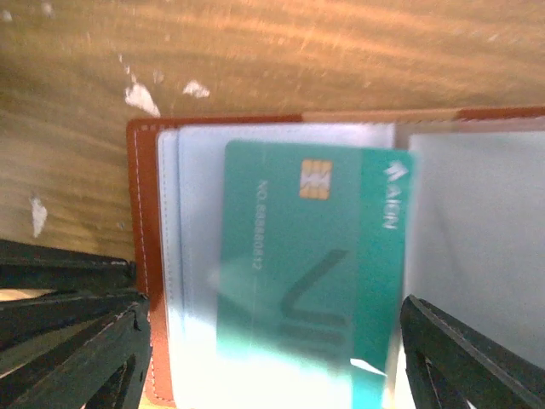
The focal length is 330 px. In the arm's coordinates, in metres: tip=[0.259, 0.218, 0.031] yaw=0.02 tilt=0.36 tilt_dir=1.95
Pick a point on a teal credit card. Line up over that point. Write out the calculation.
Teal credit card: pixel (306, 264)
Going straight down, the gripper lands at: (278, 308)
Gap right in the picture ≈ 0.008 m
Gap up in the picture ≈ 0.014 m
Picture right, in the arm's axes = (cos(yaw), sin(yaw)) = (cos(0.02), sin(0.02)) = (1.000, 0.020)
Picture up, in the arm's axes = (-sin(yaw), cos(yaw)) = (-0.020, 1.000)
Move = gap right × picture right + gap up × picture up = 0.008 × (1.000, 0.020) + 0.014 × (-0.020, 1.000) = (0.008, 0.014) m
New position = tip + move = (0.259, 0.218) + (0.008, 0.014) = (0.267, 0.232) m
Distance to move = √(0.008² + 0.014²) = 0.016 m
Lined up before the move (within 0.02 m)? 0.016 < 0.02, so yes
